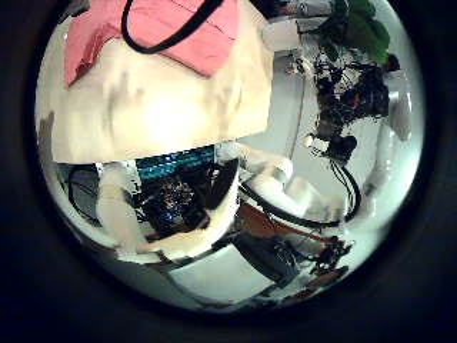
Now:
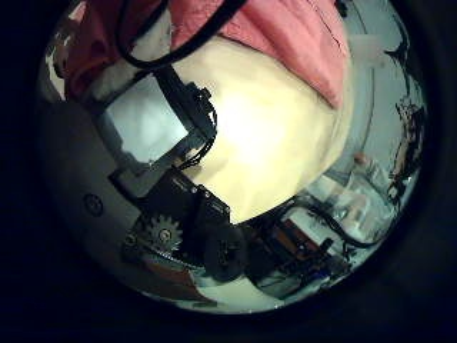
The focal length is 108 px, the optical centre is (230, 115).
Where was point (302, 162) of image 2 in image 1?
[174, 110]
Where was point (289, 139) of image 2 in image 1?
[148, 87]
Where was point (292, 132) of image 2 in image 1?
[150, 83]
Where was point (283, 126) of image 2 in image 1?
[141, 79]
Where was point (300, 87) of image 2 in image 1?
[154, 59]
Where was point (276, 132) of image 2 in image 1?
[136, 81]
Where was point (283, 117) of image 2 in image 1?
[140, 74]
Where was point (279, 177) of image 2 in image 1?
[150, 116]
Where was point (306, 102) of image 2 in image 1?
[161, 66]
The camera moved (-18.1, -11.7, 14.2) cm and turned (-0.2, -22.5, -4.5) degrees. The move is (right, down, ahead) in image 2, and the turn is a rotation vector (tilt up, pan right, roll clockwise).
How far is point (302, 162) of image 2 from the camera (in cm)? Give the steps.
In image 1: (174, 110)
Lens distortion: too large to triangulate
Depth ≈ 18.2 cm
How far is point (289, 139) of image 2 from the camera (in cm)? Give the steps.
In image 1: (148, 87)
Lens distortion: too large to triangulate
Depth ≈ 14.3 cm
